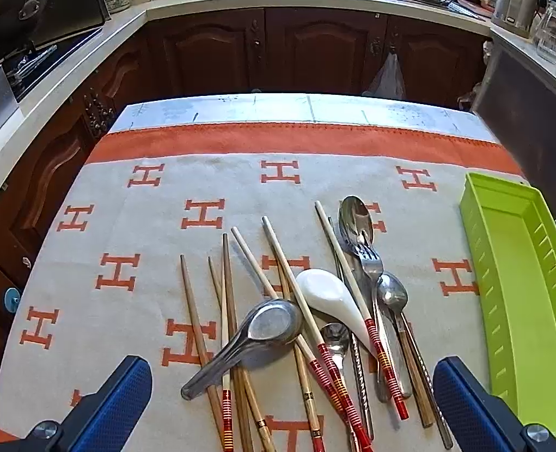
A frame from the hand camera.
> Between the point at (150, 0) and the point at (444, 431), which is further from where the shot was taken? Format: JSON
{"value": "point at (150, 0)"}
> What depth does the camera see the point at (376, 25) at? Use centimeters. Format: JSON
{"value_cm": 85.8}
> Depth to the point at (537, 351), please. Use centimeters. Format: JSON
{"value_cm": 24.4}
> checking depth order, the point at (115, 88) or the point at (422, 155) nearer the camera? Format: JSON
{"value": "point at (422, 155)"}
